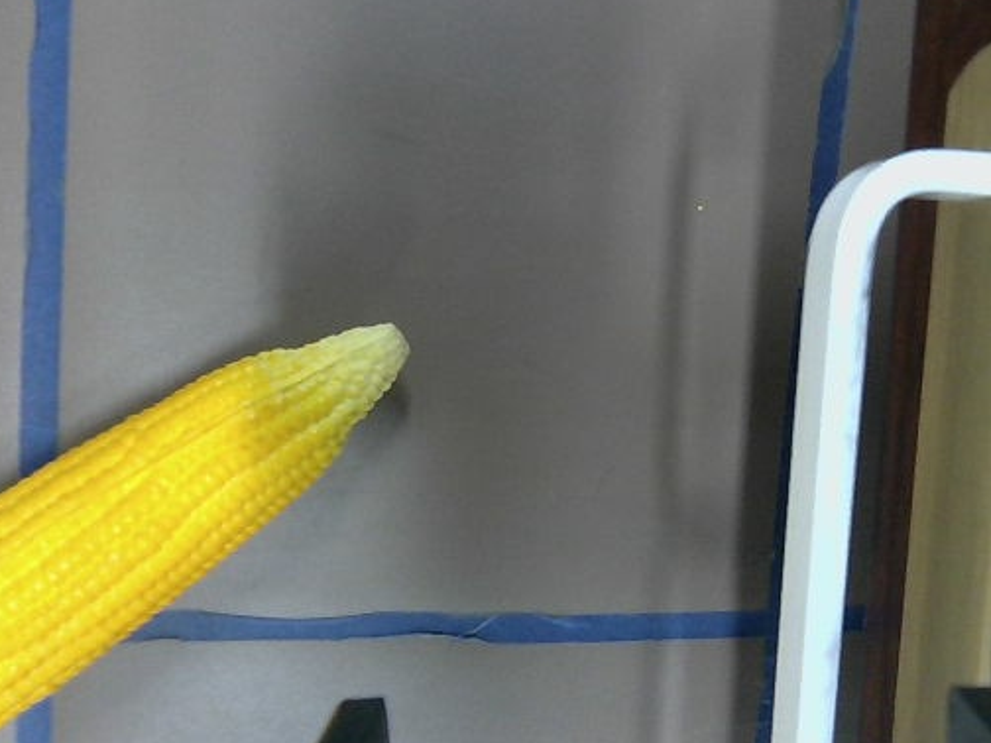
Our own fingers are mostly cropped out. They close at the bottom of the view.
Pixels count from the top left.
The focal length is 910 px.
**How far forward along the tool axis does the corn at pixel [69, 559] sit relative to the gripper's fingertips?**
Still 7.0 centimeters.

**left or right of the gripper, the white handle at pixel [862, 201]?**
Looks like right.

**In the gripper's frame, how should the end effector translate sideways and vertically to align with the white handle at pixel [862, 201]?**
You'd move 3.5 centimeters to the right and 8.9 centimeters up.

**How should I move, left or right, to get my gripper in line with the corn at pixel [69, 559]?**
Going by the photo, left.

